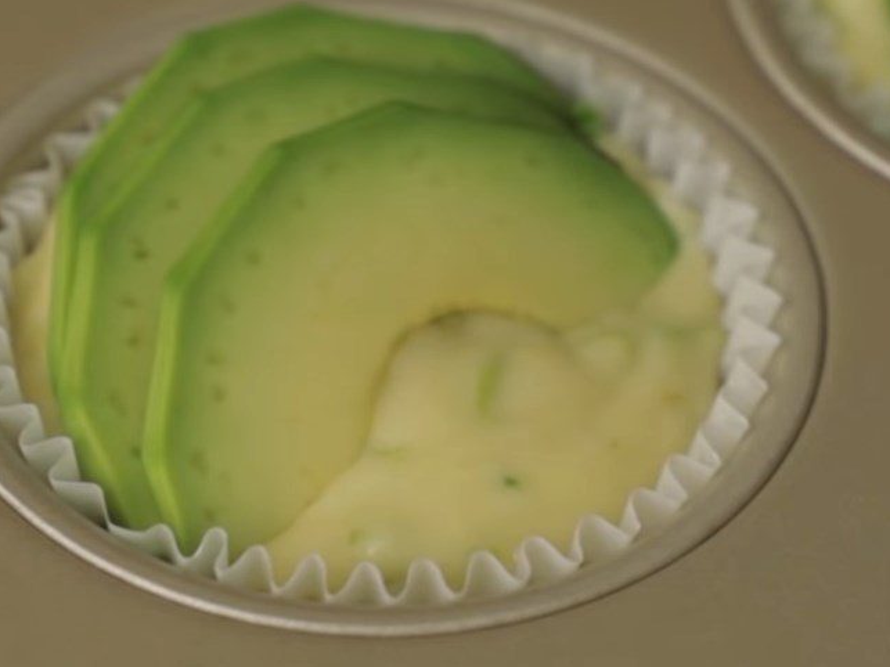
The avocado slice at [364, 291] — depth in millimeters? 286 millimetres.
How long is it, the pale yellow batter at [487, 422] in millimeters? 55 millimetres.
